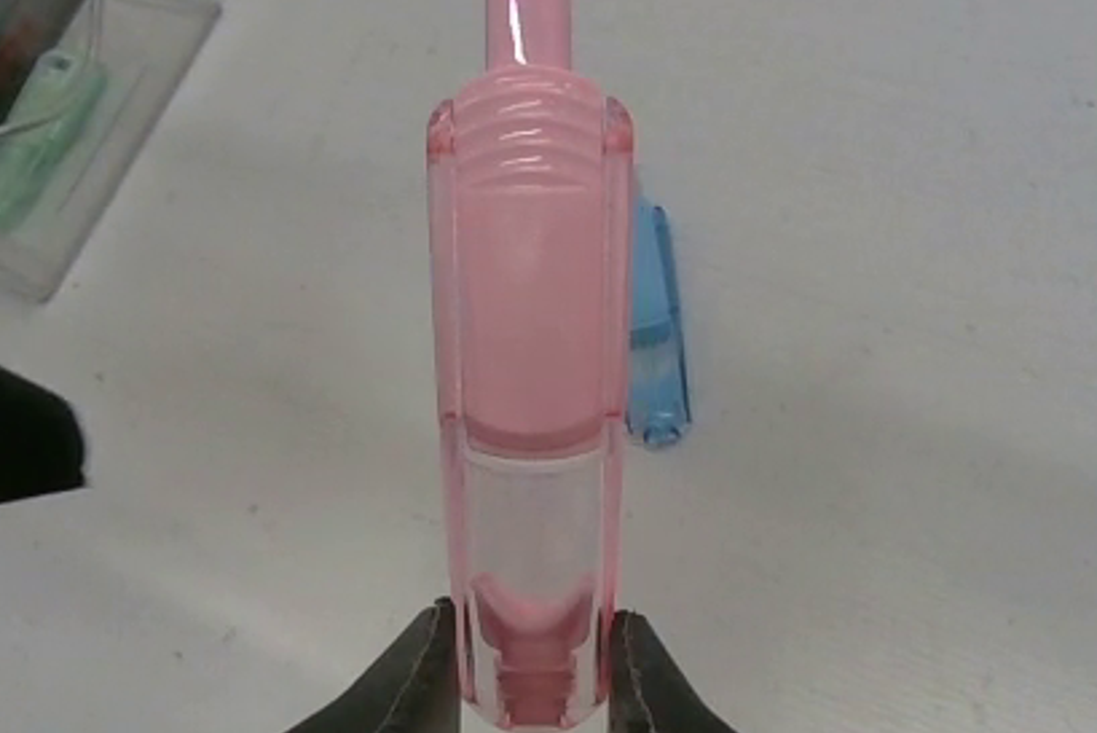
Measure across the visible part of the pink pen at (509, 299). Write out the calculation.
Real size: about 2.6 cm
Endpoints: (433, 299), (628, 299)
Size in pixels = 628 - 433 = 195 px
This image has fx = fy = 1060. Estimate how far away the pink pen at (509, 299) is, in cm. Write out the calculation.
Depth = focal length * real size / size in pixels = 1060 * 2.6 / 195 = 14.1 cm
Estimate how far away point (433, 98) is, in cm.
40.7
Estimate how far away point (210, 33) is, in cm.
45.1
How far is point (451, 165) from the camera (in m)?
0.131
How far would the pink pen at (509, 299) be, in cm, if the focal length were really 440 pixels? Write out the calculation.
Depth = focal length * real size / size in pixels = 440 * 2.6 / 195 = 5.9 cm
